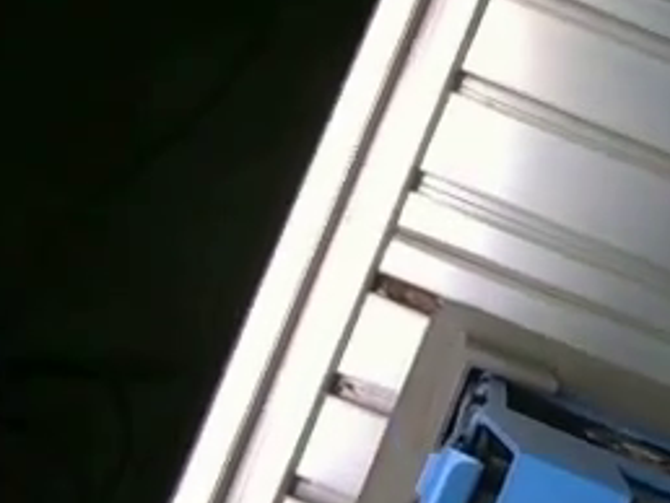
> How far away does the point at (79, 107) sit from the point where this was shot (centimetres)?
125.4
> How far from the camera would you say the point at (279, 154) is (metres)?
1.222
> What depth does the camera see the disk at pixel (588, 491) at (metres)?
0.211
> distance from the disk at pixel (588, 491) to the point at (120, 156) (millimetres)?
1090
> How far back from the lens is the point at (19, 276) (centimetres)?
126.5
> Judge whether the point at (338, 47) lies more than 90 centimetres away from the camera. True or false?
true
